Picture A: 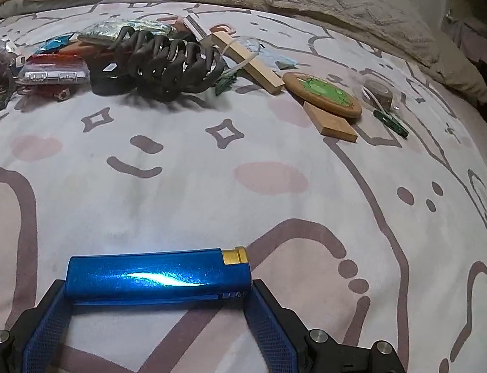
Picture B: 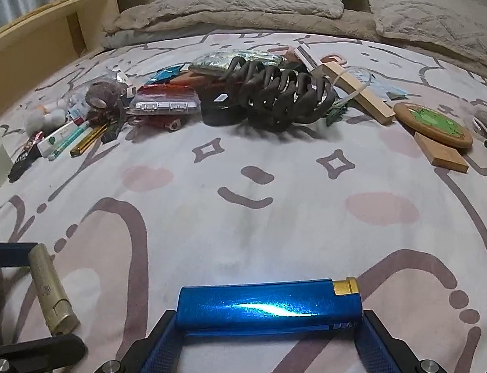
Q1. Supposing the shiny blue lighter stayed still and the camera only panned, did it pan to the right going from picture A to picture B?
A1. No

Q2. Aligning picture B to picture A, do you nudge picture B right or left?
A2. Left

